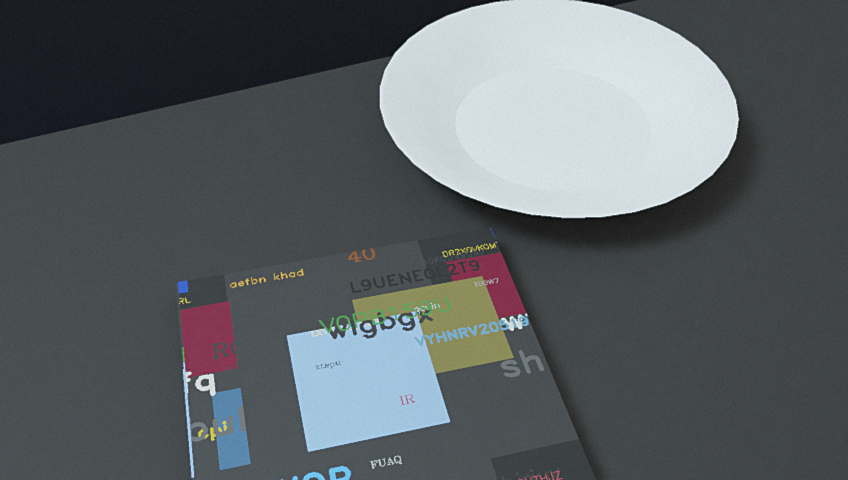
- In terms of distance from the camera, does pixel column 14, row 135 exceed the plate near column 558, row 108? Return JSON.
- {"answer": true}
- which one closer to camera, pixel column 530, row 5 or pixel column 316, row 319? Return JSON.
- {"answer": "pixel column 316, row 319"}
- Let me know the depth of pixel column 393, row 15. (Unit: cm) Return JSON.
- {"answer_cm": 70.9}
